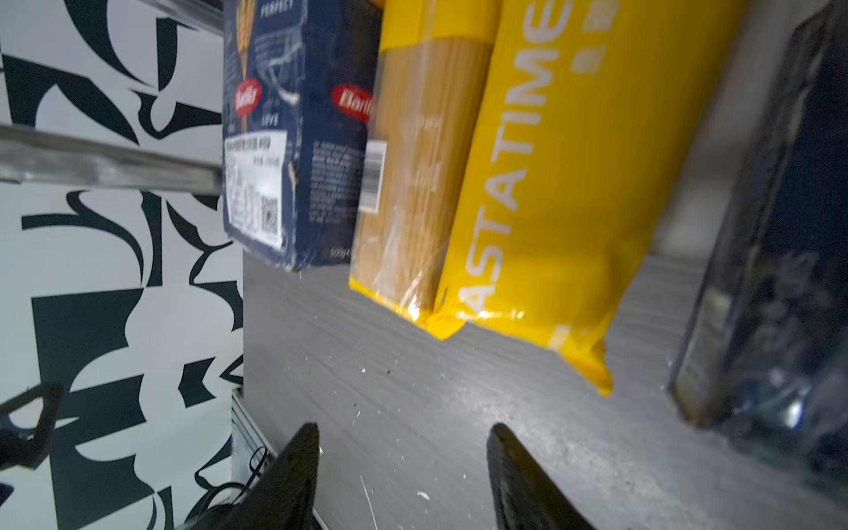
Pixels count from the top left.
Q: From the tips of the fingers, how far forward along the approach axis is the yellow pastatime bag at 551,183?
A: About 1.9 in, forward only.
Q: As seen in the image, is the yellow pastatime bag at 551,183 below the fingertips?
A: No.
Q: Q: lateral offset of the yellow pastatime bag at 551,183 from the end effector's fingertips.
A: 2.0 in to the right to line up with the yellow pastatime bag at 551,183.
